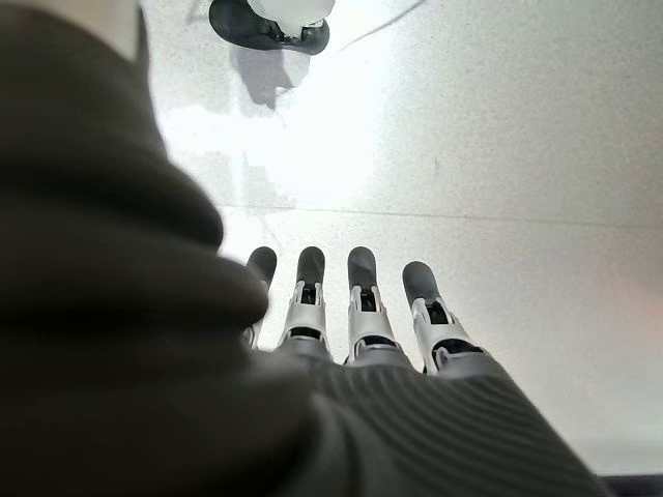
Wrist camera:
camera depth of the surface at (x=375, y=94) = 20 inches
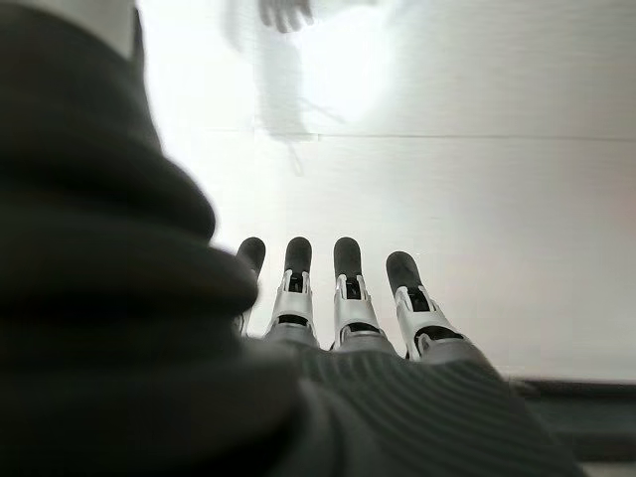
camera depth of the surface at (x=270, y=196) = 26 inches
